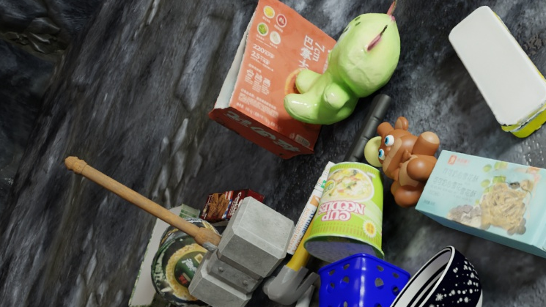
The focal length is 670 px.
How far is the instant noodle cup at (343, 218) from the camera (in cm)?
83.1
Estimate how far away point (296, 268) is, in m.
0.909
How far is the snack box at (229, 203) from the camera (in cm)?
116.1
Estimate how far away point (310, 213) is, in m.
0.973
